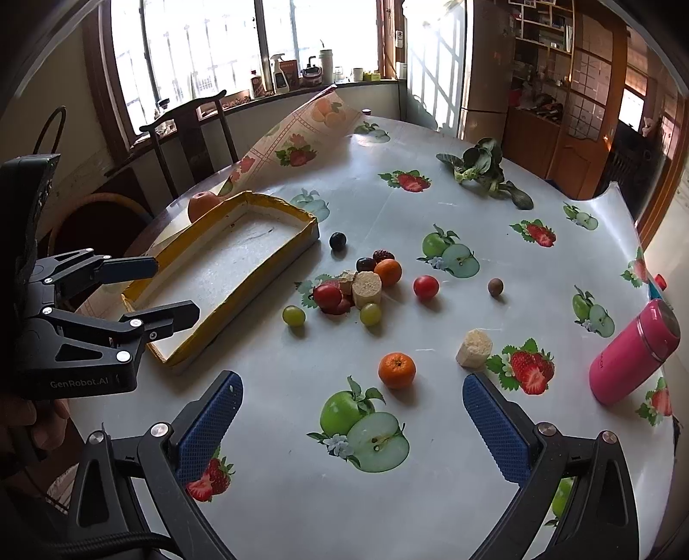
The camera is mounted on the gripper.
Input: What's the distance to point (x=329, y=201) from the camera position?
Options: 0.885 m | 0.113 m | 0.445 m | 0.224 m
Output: 0.445 m
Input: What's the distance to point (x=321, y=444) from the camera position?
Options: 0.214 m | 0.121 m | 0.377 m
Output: 0.214 m
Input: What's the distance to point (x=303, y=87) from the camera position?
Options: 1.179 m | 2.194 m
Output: 1.179 m
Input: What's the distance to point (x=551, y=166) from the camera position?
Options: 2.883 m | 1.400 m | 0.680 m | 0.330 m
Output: 1.400 m
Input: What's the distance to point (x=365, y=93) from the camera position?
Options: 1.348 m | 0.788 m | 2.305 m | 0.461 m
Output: 1.348 m
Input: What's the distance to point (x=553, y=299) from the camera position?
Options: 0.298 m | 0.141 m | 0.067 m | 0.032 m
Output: 0.298 m
